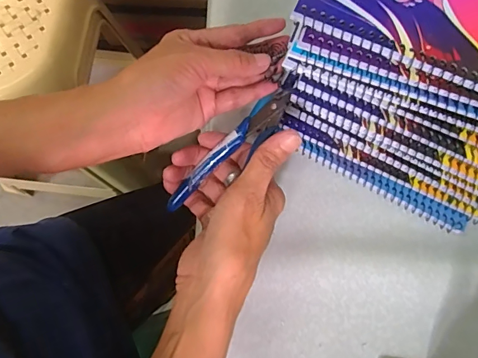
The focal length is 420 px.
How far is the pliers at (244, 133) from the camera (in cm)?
31.9
